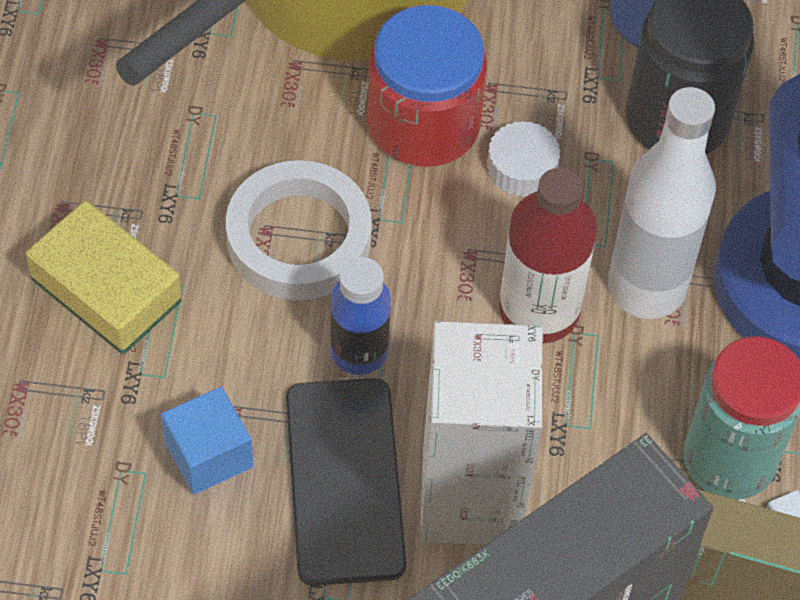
Measured point to point, the bottle @ (360, 317) and the sponge @ (104, 276) are 0.20 m apart.
From where the picture was taken, the bottle @ (360, 317) is about 1.55 m away.
Measured from the camera, the jar @ (744, 418) is 1.47 m away.
The range from the camera to pixel (90, 591) is 1.52 m.
From the look of it, the sponge @ (104, 276) is 1.60 m from the camera.
From the look of it, pixel (767, 486) is 1.58 m from the camera.
